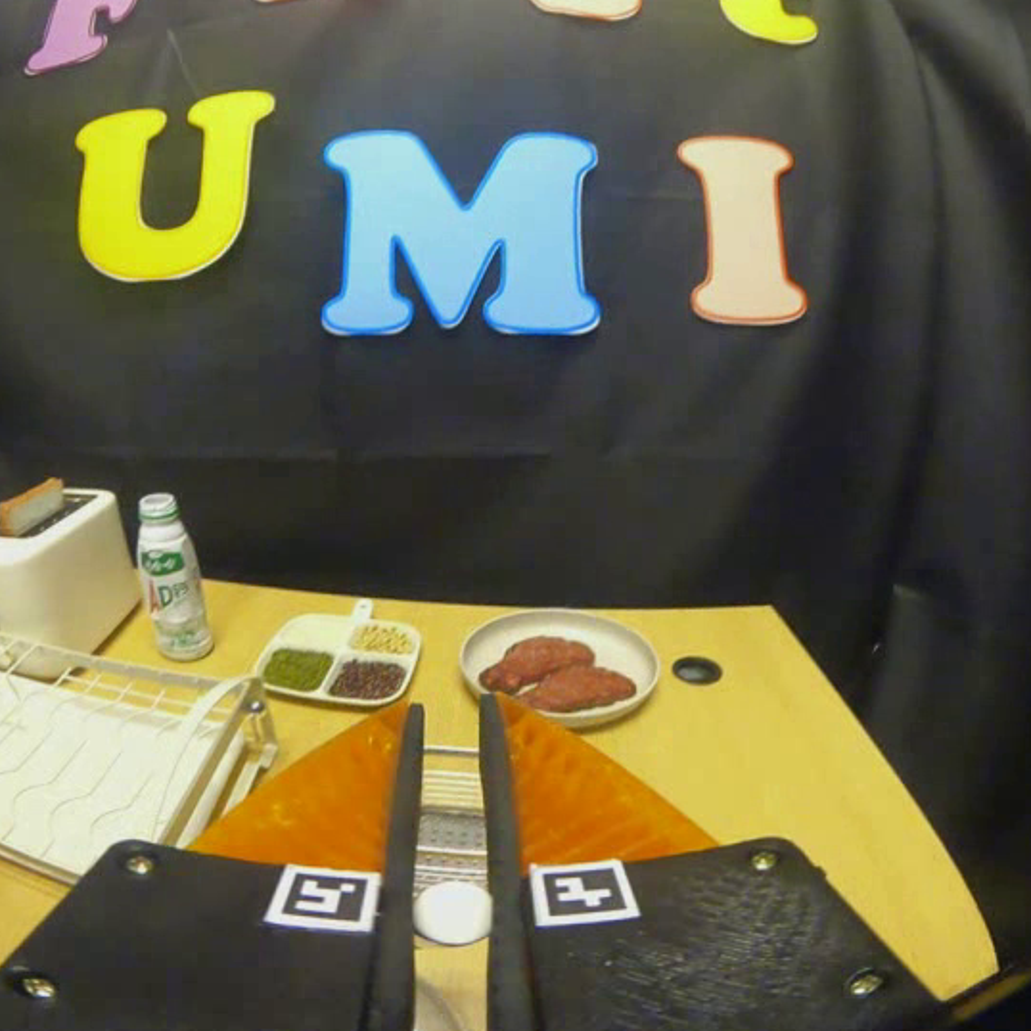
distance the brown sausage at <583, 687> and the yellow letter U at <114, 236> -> About 88.7 centimetres.
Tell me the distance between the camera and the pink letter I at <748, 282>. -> About 77.7 centimetres.
